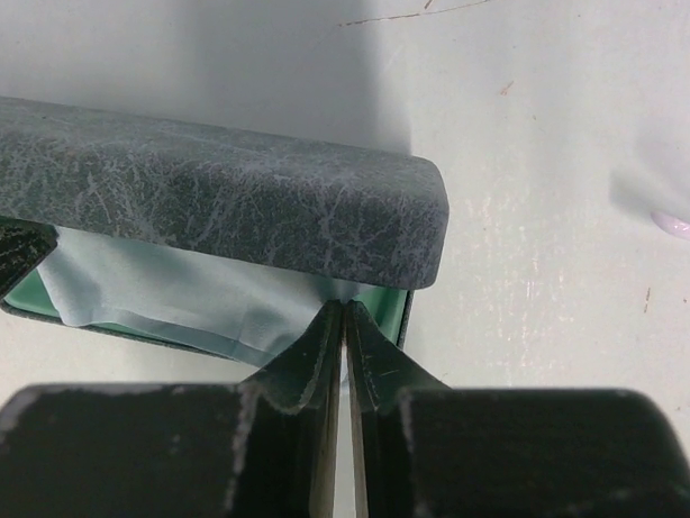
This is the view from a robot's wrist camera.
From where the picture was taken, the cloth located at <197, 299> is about 165 millimeters away.
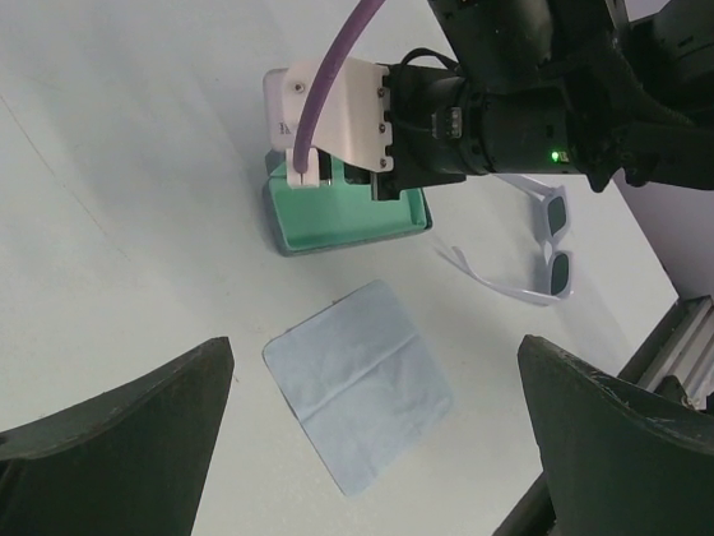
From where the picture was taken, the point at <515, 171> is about 279 millimeters away.
